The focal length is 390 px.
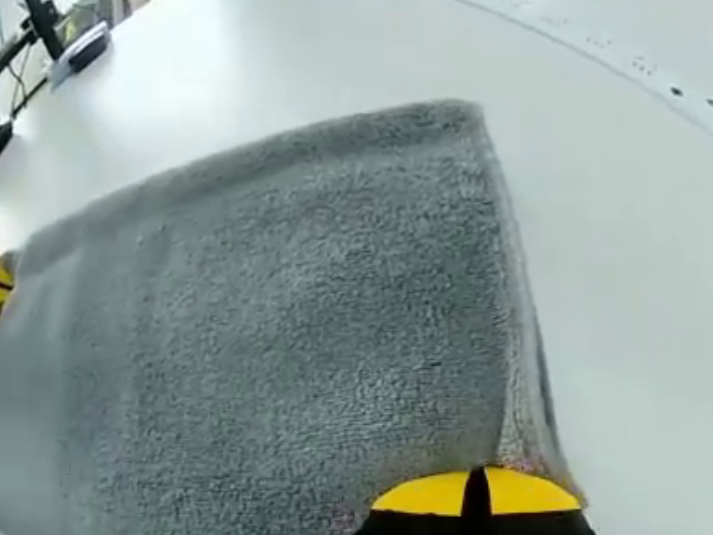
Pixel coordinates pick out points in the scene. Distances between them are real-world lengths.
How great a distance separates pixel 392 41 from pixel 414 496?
0.881ft

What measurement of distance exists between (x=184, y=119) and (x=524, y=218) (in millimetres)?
227

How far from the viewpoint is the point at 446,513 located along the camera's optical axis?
0.077 metres

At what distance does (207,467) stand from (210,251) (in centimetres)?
8.4

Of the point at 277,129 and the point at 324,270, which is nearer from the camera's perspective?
the point at 324,270

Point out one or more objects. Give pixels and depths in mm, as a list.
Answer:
- towel (259, 365): 133 mm

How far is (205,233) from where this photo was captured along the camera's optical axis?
0.542 feet

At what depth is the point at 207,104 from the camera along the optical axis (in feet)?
0.802

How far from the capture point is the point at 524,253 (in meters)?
0.145

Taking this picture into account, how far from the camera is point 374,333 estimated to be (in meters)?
0.129

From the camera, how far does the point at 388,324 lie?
12.9cm

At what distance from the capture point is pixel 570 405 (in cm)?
11.6

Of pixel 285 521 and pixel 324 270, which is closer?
pixel 285 521

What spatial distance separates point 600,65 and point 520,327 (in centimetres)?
21.7

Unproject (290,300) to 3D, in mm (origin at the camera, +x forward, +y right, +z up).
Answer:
(140, -24, -11)

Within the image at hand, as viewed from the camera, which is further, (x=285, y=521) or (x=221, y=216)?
(x=221, y=216)

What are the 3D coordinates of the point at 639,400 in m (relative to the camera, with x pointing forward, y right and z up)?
(0.110, 0.101, -0.049)

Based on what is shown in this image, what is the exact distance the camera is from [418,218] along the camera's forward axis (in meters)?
0.144
